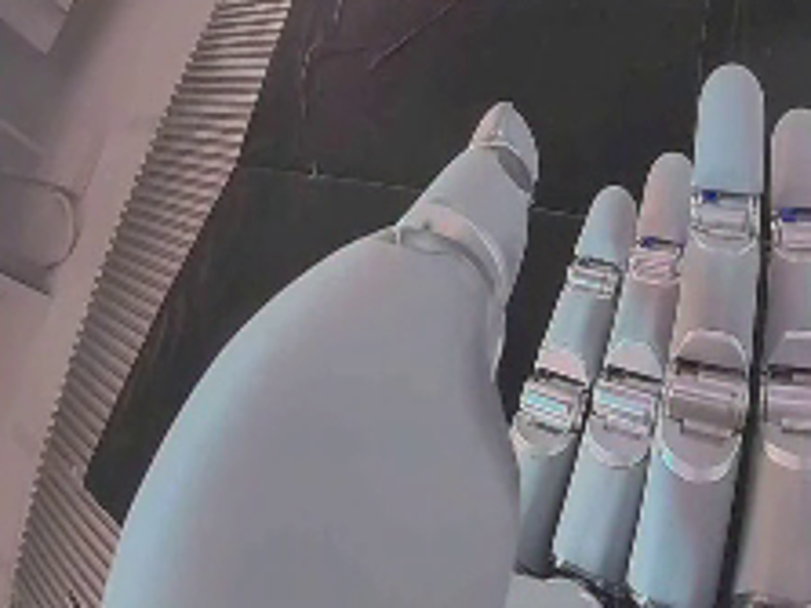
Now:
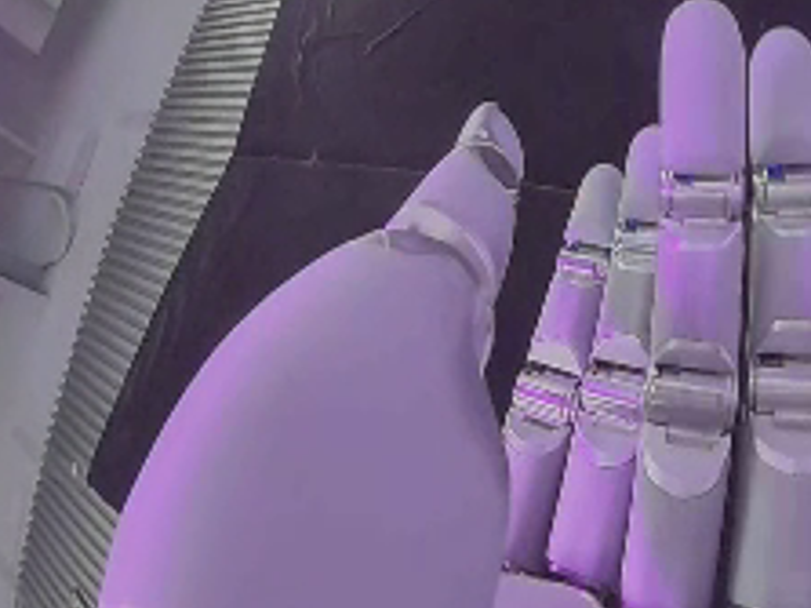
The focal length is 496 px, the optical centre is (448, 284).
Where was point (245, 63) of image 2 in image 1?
[250, 73]
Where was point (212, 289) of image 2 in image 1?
[212, 300]
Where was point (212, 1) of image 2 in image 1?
[220, 9]
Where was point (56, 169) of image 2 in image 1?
[62, 170]
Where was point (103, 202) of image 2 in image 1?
[107, 205]
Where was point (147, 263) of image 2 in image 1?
[149, 270]
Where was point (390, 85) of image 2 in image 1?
[393, 103]
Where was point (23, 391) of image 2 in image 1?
[24, 390]
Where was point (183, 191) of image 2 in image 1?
[187, 198]
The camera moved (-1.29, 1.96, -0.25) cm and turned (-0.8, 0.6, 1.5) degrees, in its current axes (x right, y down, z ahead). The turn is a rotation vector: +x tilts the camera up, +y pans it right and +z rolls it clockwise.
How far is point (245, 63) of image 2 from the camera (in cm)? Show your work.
Same point in image 1: (250, 73)
Lens distortion: too large to triangulate
Depth by eye ≈ 136.9 cm
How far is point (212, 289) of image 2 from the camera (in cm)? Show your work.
Same point in image 1: (212, 300)
Lens distortion: too large to triangulate
Depth by eye ≈ 107.9 cm
